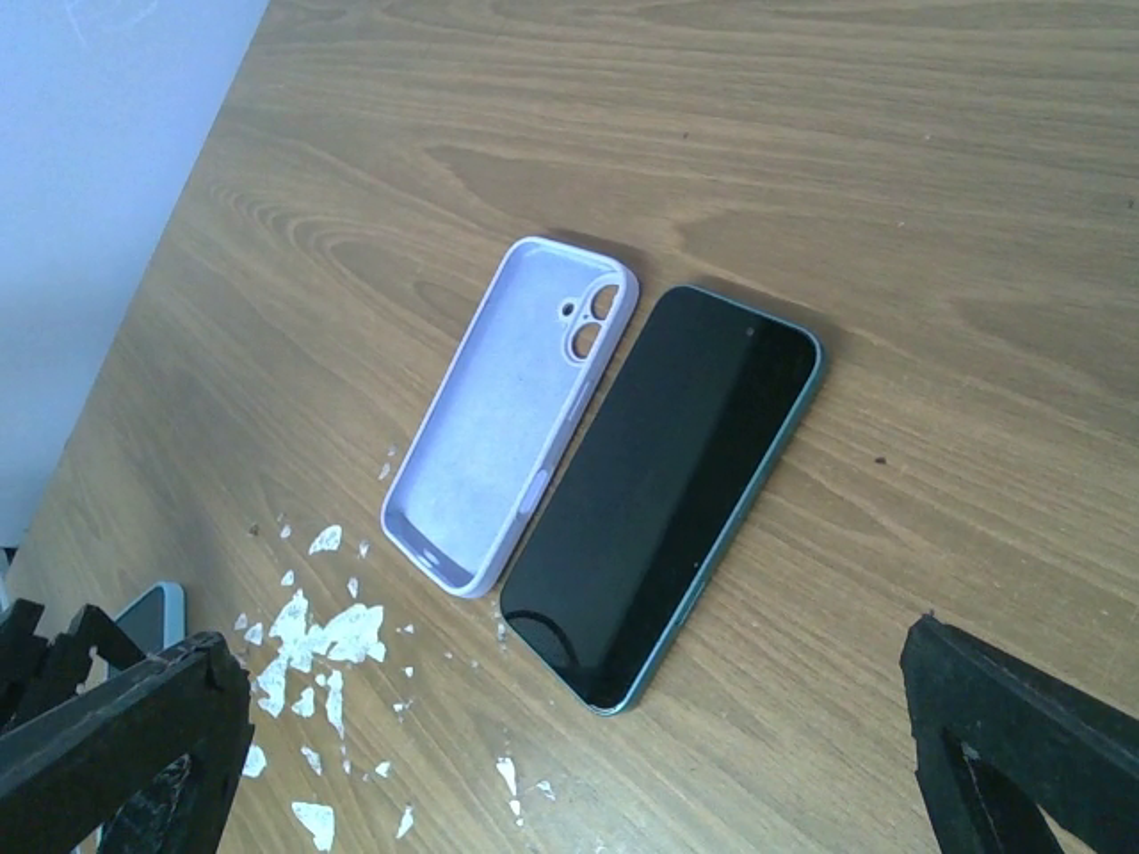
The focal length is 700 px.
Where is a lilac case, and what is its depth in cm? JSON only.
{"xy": [508, 418], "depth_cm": 30.1}
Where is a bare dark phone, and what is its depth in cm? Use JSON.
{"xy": [662, 490], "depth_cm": 24.2}
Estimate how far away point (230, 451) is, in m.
0.45
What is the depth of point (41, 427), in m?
0.66
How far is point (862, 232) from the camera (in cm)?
23.1
